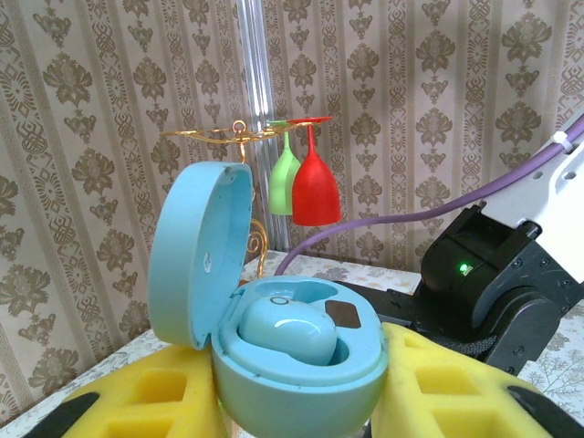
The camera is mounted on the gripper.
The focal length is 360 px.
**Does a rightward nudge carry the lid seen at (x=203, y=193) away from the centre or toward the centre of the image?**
Toward the centre

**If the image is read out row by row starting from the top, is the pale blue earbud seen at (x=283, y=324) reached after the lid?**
Yes

